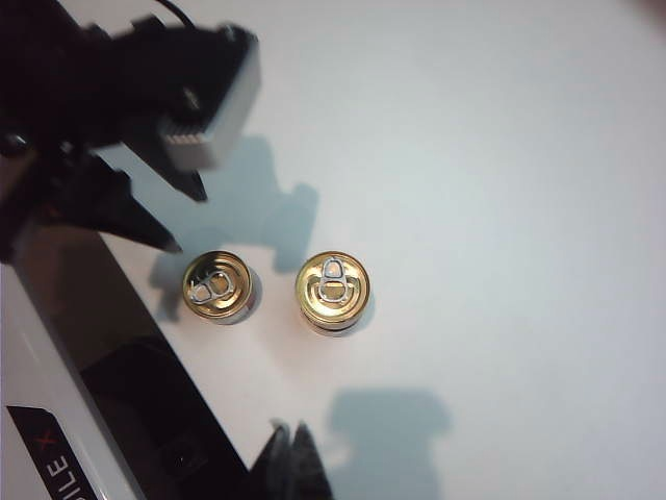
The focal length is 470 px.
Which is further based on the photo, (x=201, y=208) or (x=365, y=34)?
(x=365, y=34)

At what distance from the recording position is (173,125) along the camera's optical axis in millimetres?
188

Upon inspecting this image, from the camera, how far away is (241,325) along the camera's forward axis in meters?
0.397

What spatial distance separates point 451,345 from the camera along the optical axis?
400mm

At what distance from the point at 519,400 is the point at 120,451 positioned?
328 mm

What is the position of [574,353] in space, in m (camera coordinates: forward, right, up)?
(0.402, 0.199, -0.089)

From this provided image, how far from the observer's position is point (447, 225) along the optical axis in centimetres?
43.1

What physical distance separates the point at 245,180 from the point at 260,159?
0.082ft

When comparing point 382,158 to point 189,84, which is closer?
point 189,84

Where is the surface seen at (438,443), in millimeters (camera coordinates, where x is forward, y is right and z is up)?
(377, 79, -154)

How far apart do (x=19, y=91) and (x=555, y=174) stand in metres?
0.421

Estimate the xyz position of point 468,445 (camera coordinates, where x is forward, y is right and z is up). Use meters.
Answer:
(0.378, 0.103, -0.156)

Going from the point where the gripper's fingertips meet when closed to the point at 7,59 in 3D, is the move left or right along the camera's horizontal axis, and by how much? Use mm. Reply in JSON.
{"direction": "left", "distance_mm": 130}

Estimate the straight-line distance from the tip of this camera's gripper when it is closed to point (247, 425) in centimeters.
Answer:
30.4

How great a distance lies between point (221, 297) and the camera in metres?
0.368

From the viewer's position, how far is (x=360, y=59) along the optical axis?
18.75 inches

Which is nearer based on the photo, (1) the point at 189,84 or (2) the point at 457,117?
(1) the point at 189,84

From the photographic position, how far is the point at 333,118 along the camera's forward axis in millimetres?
456

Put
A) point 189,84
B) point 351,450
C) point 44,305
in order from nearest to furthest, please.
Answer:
1. point 189,84
2. point 351,450
3. point 44,305

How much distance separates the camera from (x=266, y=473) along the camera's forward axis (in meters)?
0.081

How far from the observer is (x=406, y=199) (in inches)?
17.16

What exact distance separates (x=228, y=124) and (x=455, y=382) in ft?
0.960

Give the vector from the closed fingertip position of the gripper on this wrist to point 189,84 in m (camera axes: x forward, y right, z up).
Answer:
(0.094, -0.050, 0.102)

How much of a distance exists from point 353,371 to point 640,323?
0.253m

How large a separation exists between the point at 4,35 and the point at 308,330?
0.280 m

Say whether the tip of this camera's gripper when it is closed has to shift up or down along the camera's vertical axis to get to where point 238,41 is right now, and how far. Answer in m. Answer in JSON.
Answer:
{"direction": "up", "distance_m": 0.125}

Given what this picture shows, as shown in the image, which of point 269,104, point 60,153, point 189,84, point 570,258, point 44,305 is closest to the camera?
point 189,84
